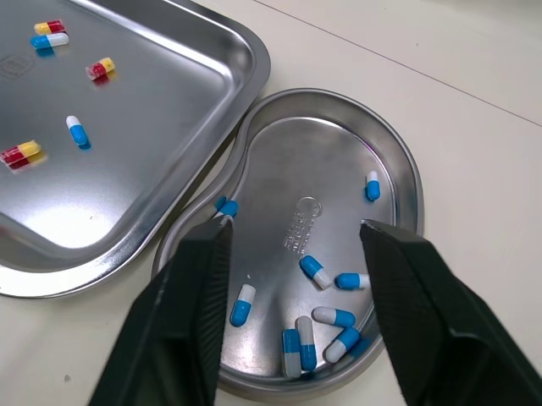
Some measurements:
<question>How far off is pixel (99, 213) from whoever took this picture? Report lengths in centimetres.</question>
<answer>17.9</answer>
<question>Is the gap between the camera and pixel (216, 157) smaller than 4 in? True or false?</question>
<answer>False.</answer>
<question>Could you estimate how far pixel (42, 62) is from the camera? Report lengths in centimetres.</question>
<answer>22.1</answer>
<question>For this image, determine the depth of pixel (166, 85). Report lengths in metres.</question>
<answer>0.227</answer>
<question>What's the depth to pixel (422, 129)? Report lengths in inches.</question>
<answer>9.7</answer>
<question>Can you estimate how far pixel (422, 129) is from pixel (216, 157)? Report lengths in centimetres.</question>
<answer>15.6</answer>
